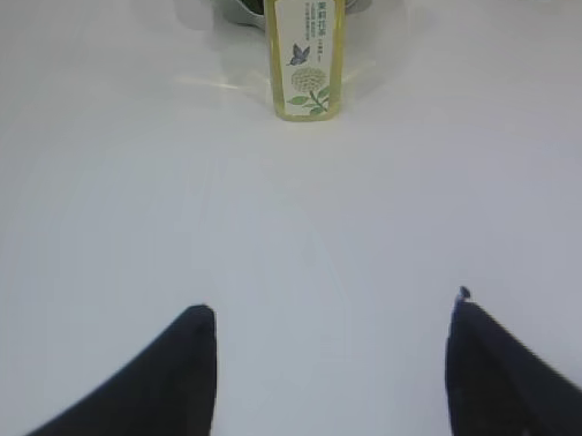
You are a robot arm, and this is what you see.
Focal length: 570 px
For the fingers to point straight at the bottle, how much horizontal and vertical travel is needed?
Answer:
Shift 0.016 metres to the left and 0.030 metres up.
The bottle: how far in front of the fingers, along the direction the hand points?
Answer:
0.345 metres ahead.
